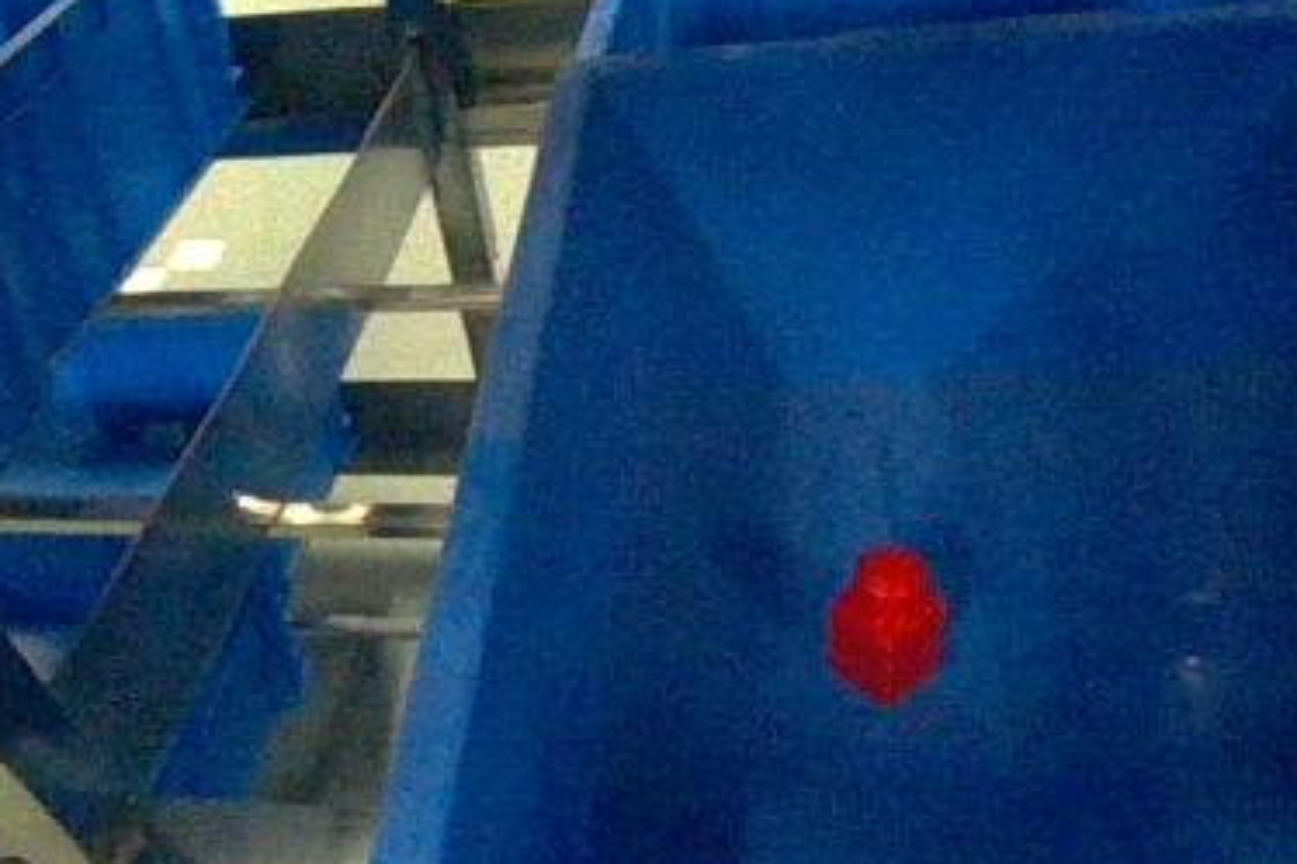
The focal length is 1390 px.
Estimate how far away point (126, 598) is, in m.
0.585
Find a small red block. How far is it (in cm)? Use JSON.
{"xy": [886, 622], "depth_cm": 51.4}
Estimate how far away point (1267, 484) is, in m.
0.593
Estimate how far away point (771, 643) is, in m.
0.572
